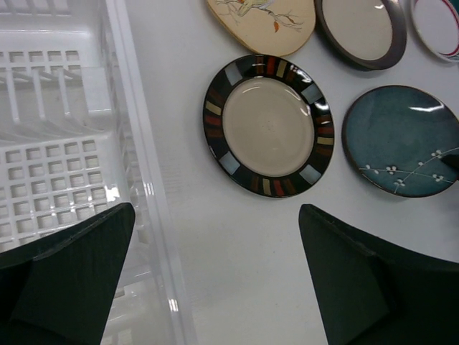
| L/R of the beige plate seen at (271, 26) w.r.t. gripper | right |
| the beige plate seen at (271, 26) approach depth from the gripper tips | 40.6 cm |
